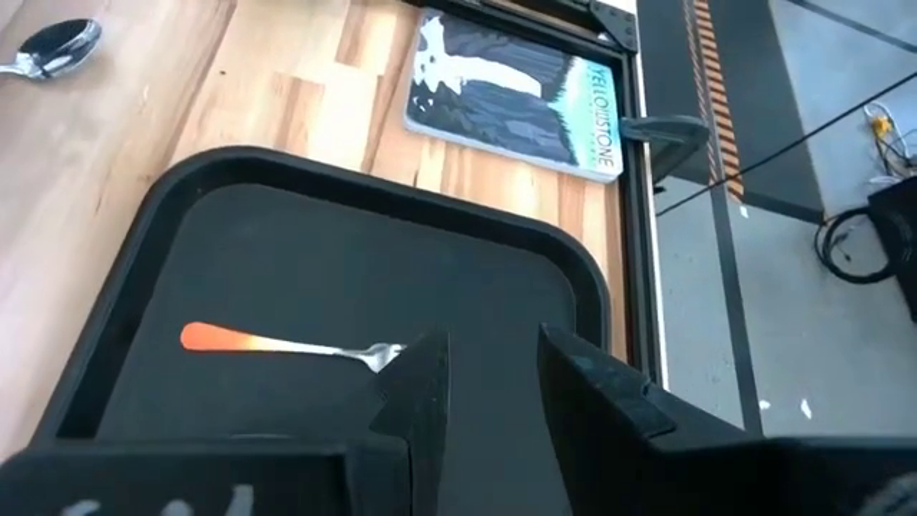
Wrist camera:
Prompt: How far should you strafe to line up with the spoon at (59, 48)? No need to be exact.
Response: Something like 30 cm to the left.

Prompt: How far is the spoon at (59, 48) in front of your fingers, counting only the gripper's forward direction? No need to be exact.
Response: 28 cm more.

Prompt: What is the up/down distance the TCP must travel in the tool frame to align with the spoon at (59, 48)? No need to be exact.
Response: 8 cm up.

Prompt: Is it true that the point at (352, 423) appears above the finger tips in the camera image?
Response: No.

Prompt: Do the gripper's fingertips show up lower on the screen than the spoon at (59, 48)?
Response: Yes.

